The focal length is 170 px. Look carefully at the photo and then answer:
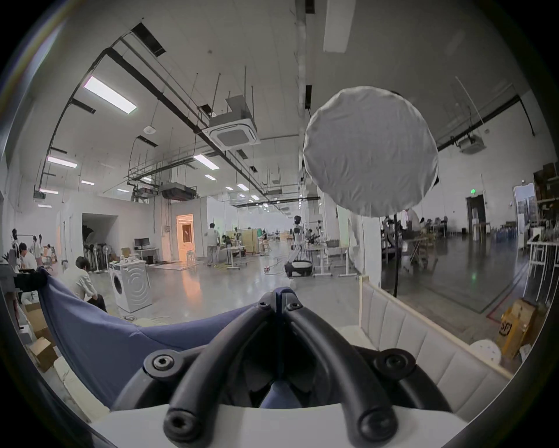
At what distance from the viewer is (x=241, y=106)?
4292mm

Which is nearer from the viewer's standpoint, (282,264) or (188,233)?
(282,264)

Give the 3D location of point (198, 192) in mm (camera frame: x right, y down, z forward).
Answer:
(-4121, -1618, 7693)

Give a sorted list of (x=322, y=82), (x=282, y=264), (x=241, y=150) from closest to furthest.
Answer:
(x=322, y=82) → (x=282, y=264) → (x=241, y=150)

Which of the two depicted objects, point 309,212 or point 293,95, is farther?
point 309,212

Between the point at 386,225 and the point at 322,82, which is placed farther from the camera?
the point at 386,225

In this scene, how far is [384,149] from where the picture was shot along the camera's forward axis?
70.9 centimetres

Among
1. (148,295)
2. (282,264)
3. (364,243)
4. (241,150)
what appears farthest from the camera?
(241,150)

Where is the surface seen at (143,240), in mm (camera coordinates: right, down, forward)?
(-6345, 772, 5931)

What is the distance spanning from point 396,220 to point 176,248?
8446 millimetres

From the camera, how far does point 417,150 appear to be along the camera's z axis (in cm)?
59.8

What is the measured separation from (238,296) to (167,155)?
23.685 feet

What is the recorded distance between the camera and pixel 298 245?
13.580 feet

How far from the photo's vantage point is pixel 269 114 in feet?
16.42

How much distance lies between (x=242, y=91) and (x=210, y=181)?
502.8cm

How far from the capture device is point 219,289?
11.527 feet

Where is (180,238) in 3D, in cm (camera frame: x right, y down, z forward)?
(-482.8, 69.9, 713.4)

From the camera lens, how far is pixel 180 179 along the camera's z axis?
7.03 meters

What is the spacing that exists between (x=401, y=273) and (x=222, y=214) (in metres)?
7.47

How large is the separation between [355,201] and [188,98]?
17.645 feet

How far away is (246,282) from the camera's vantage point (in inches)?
157.85

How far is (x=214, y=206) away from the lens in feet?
24.16

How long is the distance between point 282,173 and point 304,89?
19.407 ft
